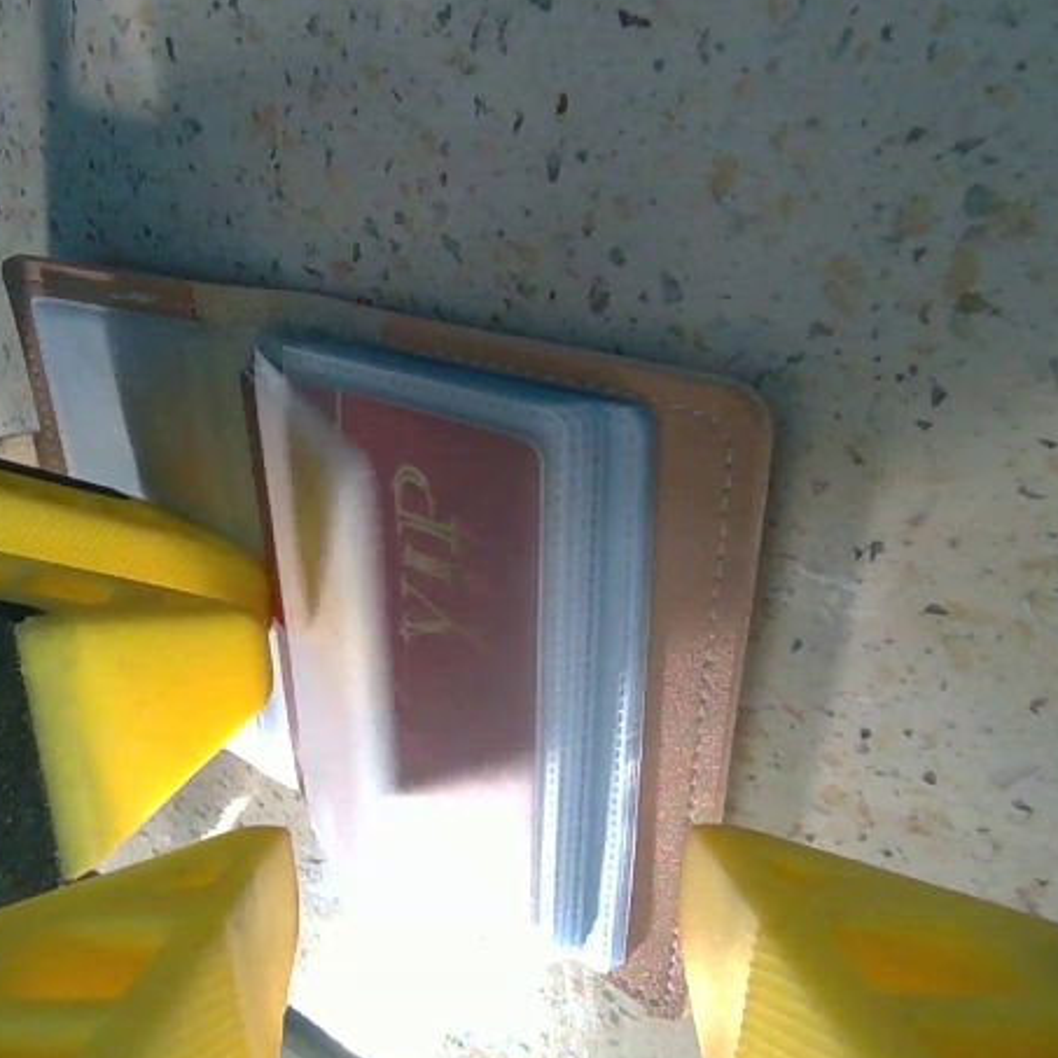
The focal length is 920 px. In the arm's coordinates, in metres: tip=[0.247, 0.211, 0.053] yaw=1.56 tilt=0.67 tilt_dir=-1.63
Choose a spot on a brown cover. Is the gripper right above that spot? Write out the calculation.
Brown cover: at (715, 571)
Where the gripper would land: (663, 702)
Offset right in the picture: about 0.004 m
Offset up in the picture: about 0.018 m
Picture right, in the arm's axes = (cos(yaw), sin(yaw)) = (cos(1.56), sin(1.56)) = (0.011, 1.000)
Picture up, in the arm's axes = (-sin(yaw), cos(yaw)) = (-1.000, 0.011)
Move = offset right * picture right + offset up * picture up = 0.004 * (0.011, 1.000) + 0.018 * (-1.000, 0.011) = (-0.018, 0.004) m
Goal = tip + move = (0.247, 0.211) + (-0.018, 0.004) = (0.229, 0.215) m
Distance to move = sqrt((-0.018)^2 + 0.004^2) = 0.018 m
Lined up (within 0.02 m)? 0.018 < 0.02, so yes
